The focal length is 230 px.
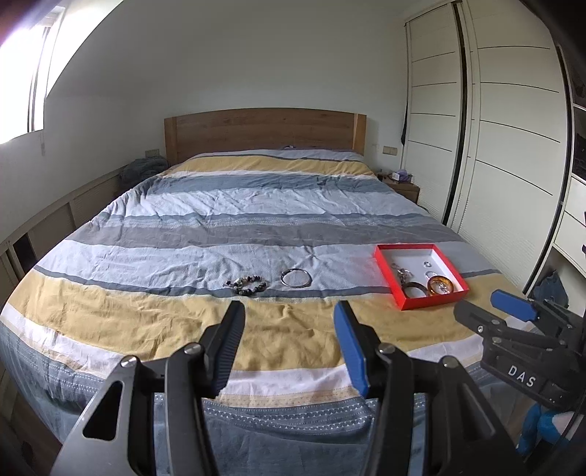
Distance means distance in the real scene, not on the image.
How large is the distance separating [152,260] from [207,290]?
0.225 meters

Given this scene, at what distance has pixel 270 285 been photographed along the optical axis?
0.490 m

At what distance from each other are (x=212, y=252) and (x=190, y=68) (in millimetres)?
1972

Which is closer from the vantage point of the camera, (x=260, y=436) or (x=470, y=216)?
(x=260, y=436)

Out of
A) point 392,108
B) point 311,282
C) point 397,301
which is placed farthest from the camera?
point 392,108

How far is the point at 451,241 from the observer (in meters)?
0.694

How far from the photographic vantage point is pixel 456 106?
3.657 feet

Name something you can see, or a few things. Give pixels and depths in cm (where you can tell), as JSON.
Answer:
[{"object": "wooden headboard", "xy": [264, 128], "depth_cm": 175.9}, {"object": "silver bangle", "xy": [296, 278]}, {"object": "bed", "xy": [256, 220], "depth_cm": 79.1}, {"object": "beaded bracelet", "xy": [248, 285]}, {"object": "red tray", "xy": [388, 271], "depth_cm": 49.5}, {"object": "low ledge", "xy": [59, 219]}]

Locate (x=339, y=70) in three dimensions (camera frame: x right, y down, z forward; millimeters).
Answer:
(452, -1627, 1571)

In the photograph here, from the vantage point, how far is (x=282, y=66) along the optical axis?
5.025ft

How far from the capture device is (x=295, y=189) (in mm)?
1147

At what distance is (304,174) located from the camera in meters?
1.439

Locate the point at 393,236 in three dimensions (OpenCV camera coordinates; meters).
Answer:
(0.344, -0.034, 0.696)

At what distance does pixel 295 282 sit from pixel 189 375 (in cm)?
45.2

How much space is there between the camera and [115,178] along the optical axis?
4.941ft

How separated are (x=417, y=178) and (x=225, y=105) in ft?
6.225

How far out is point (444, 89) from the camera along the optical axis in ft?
3.891

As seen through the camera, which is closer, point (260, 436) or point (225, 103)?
point (260, 436)
